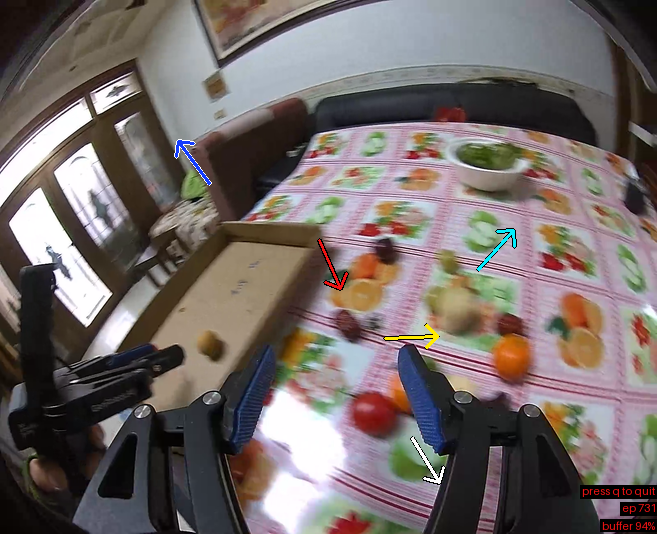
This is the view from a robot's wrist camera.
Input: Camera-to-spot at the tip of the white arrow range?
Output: about 123 mm
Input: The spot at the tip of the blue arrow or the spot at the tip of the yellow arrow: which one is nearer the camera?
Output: the spot at the tip of the yellow arrow
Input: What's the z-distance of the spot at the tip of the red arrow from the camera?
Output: about 280 mm
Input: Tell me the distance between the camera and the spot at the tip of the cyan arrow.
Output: about 263 mm
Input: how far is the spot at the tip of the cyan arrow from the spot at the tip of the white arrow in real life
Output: about 295 mm
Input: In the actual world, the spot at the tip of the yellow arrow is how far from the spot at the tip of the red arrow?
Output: about 120 mm
